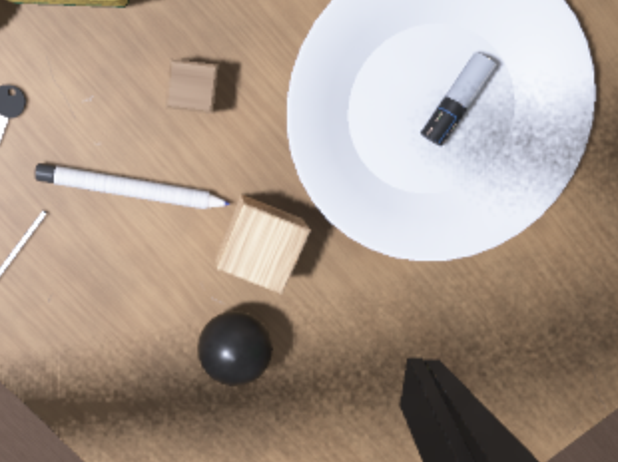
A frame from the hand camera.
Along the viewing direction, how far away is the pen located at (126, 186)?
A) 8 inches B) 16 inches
B)
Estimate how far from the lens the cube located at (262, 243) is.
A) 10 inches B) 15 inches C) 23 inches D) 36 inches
B)
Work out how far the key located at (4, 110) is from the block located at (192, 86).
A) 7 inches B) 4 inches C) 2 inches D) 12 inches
B)
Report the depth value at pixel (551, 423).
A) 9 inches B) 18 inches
B)
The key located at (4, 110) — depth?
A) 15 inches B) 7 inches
A)
